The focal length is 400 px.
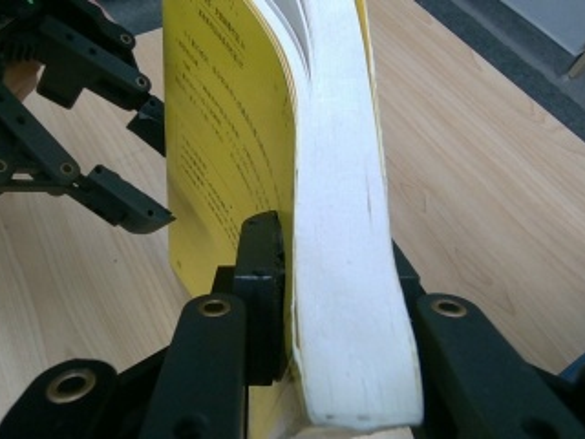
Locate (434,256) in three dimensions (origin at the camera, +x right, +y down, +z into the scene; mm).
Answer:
(109, 29, 312)

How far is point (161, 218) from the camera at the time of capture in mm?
170

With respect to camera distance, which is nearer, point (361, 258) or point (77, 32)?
point (361, 258)

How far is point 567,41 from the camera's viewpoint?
130.5 cm

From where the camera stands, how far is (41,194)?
309mm

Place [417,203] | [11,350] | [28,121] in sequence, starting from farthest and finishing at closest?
[417,203]
[11,350]
[28,121]

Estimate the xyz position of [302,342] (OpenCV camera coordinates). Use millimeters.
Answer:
(2, 20, 64)

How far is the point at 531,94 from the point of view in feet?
4.241

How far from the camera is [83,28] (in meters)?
0.178

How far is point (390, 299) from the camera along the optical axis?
68 mm

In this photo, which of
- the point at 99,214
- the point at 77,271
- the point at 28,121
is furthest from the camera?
the point at 77,271

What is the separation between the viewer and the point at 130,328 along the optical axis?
266 millimetres

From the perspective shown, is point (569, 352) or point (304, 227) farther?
point (569, 352)

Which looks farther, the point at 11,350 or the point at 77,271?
the point at 77,271

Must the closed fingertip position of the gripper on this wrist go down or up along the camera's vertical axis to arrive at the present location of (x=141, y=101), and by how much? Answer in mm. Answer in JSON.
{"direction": "up", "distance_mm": 64}

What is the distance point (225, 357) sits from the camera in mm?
59

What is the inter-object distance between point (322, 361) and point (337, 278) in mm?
14

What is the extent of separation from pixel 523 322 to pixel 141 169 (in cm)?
31.8

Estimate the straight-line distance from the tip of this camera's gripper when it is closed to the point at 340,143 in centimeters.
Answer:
3.8

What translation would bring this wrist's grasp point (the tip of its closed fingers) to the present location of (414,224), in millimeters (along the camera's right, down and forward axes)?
(94, -3, 212)

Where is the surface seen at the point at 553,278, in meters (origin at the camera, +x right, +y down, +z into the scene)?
(0.200, 0.046, 0.312)

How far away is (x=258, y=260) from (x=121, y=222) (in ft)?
0.364

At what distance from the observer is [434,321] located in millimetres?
70

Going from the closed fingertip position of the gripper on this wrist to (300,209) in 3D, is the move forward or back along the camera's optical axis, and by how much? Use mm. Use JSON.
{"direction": "back", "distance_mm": 37}

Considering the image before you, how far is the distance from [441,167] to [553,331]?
15.3cm

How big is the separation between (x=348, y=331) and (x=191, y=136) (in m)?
0.133

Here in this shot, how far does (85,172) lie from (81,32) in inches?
6.69
